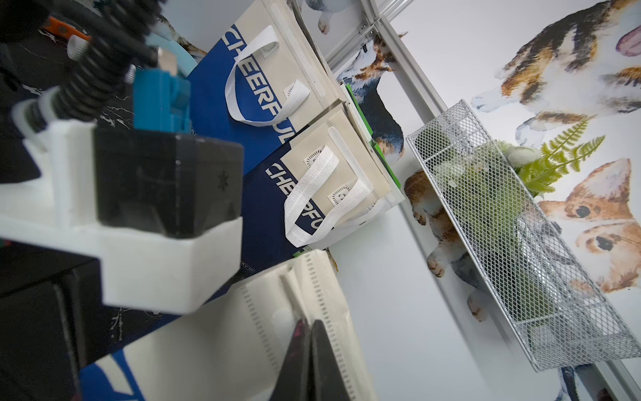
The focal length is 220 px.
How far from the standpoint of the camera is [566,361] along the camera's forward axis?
0.960 feet

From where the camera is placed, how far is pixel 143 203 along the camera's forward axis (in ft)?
0.18

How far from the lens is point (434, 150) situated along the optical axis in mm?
406

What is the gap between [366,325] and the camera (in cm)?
54.2

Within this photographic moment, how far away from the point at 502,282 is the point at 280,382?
1.334 feet

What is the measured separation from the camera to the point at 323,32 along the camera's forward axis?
62.6 centimetres

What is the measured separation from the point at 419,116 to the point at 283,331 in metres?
0.59

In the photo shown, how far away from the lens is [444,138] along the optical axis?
1.311 feet

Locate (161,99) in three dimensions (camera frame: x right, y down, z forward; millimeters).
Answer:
(-43, -28, 64)

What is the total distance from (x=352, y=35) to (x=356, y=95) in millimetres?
161

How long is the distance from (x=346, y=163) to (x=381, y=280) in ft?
1.21

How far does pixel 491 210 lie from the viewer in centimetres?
35.1

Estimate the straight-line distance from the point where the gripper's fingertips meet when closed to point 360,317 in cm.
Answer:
51.9

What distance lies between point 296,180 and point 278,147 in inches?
4.17

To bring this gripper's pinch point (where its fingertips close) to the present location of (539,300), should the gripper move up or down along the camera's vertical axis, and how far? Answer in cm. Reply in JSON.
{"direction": "down", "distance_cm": 7.4}

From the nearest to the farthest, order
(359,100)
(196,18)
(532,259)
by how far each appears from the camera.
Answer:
1. (532,259)
2. (196,18)
3. (359,100)

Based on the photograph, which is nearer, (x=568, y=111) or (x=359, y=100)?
(x=568, y=111)

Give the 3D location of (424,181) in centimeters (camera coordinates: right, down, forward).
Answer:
(25.9, -4.6, 51.2)

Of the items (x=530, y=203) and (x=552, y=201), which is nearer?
(x=530, y=203)

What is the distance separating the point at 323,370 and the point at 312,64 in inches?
14.29

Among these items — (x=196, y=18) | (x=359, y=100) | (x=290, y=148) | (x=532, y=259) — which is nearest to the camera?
(x=290, y=148)

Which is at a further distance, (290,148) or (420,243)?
(420,243)

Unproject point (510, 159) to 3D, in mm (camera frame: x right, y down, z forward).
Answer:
(296, -60, 332)

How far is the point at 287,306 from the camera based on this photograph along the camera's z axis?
0.10 meters

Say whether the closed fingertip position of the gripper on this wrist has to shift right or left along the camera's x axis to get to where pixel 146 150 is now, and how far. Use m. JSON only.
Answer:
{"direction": "left", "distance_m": 0.042}

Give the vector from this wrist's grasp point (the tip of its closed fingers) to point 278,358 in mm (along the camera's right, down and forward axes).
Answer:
(-15, 13, 3)

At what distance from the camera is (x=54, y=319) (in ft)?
0.29
